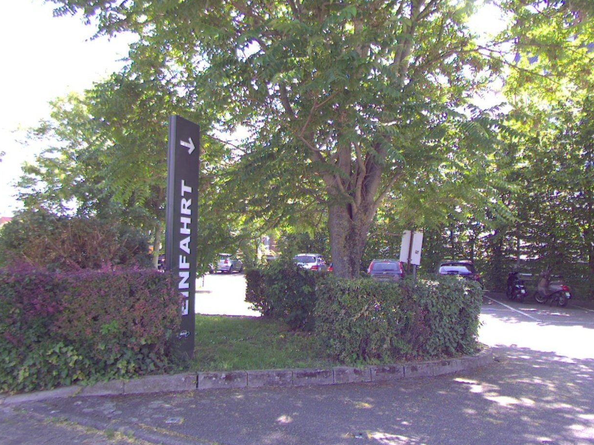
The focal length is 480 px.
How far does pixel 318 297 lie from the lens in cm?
582

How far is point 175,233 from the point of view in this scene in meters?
5.65

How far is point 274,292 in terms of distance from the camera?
7.53 metres

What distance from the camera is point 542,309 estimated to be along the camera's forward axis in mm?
14782

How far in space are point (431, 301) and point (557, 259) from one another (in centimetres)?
1447

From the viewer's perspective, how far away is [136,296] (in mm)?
4580

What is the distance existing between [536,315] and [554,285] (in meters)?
3.55

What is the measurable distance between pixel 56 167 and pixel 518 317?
1988 cm

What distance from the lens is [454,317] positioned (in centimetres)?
673

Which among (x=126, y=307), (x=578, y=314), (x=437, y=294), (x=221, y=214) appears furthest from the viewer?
(x=578, y=314)

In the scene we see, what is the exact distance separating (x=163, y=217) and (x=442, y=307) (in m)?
3.82

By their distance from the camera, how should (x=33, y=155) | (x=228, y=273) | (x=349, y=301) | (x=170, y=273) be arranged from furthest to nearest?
(x=228, y=273)
(x=33, y=155)
(x=349, y=301)
(x=170, y=273)

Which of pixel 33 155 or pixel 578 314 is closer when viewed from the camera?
pixel 578 314

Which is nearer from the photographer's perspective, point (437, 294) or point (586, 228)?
point (437, 294)

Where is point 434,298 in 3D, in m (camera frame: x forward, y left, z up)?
(6.35, -1.82, -0.98)

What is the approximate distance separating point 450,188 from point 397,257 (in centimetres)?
160

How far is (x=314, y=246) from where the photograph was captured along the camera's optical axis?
30.8m

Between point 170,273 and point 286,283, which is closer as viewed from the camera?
point 170,273

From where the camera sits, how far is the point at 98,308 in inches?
175

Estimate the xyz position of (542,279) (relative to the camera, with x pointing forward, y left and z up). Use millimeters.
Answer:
(17254, -8769, -1991)

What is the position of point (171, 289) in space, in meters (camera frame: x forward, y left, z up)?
(4.91, 1.31, -0.67)

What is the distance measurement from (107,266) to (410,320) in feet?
11.9

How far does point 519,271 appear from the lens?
1975cm
